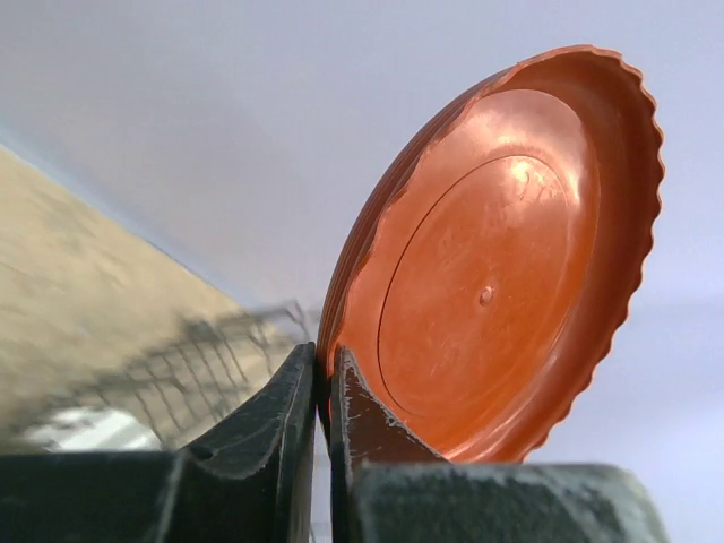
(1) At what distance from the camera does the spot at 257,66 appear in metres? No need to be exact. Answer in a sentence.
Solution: The distance between the camera and the spot at 257,66 comes out to 0.42 m.
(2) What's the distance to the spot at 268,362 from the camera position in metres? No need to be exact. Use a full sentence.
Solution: The range from the camera to the spot at 268,362 is 0.86 m.
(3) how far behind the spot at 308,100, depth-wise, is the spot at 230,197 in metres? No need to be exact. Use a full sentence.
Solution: Along the optical axis, the spot at 230,197 is offset behind the spot at 308,100 by 0.12 m.
